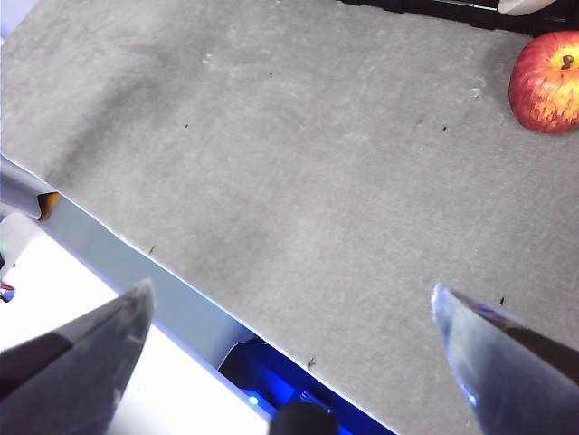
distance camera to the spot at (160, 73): 55 cm
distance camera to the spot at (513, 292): 32 cm
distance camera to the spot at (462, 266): 34 cm
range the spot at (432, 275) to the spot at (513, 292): 6 cm
